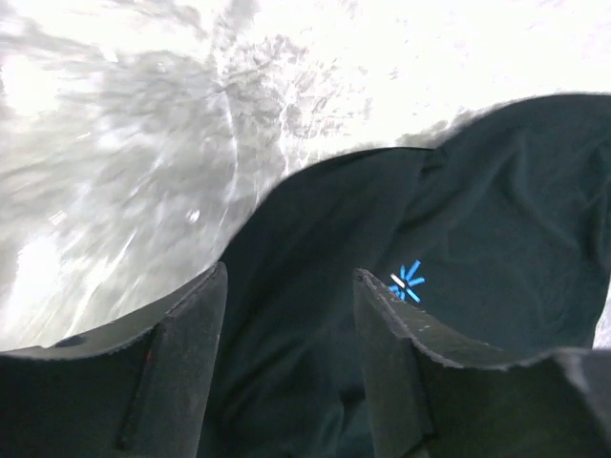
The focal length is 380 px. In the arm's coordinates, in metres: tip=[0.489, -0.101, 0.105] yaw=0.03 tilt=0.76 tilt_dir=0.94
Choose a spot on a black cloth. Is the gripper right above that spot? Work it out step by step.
Black cloth: at (484, 228)
Spot straight below the gripper: (215, 218)
Gap right in the picture: about 0.257 m
Gap up in the picture: about -0.041 m
Picture right, in the arm's axes = (cos(yaw), sin(yaw)) = (cos(0.03), sin(0.03)) = (1.000, 0.030)
Picture up, in the arm's axes = (-sin(yaw), cos(yaw)) = (-0.030, 1.000)
Move = gap right * picture right + gap up * picture up = 0.257 * (1.000, 0.030) + (-0.041) * (-0.030, 1.000) = (0.258, -0.033) m
Target = tip + move = (0.489, -0.101) + (0.258, -0.033) = (0.747, -0.134) m
Distance to move = sqrt(0.258^2 + (-0.033)^2) = 0.260 m
Lined up (within 0.02 m)? 0.260 >= 0.02, so no
